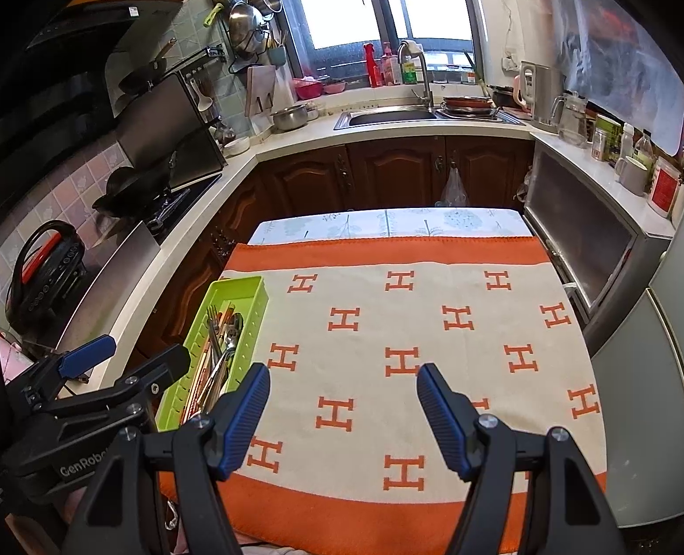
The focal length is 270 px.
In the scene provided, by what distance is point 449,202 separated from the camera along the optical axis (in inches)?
38.42

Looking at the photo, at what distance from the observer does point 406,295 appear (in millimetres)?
424

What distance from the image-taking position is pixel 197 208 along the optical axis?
664 mm

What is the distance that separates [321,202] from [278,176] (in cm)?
20.9

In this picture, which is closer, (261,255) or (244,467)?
(244,467)

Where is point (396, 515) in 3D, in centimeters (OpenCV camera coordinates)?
(6.0, 25.7, 20.1)

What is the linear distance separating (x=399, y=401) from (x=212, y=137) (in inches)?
38.94

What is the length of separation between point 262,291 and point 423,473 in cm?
37.4

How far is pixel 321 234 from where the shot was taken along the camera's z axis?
604 mm

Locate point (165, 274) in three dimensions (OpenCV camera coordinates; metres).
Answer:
(-0.381, -0.013, 0.492)

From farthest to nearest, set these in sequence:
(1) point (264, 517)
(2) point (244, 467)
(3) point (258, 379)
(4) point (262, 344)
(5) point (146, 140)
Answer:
(5) point (146, 140)
(4) point (262, 344)
(2) point (244, 467)
(1) point (264, 517)
(3) point (258, 379)

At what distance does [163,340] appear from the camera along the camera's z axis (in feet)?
1.593

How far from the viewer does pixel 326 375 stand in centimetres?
35.1

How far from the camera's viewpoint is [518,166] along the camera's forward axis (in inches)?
33.35

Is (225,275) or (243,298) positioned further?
(225,275)

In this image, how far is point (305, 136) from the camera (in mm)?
972

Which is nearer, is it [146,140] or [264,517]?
[264,517]

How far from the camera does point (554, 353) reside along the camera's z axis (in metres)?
0.290

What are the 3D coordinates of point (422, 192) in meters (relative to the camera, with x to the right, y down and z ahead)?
(0.322, -0.345, 1.008)

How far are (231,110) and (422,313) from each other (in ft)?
3.760

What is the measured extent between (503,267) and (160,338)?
0.707 meters

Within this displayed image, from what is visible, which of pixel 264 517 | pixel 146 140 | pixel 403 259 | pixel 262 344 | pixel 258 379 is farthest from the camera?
pixel 146 140

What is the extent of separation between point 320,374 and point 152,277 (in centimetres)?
40.6
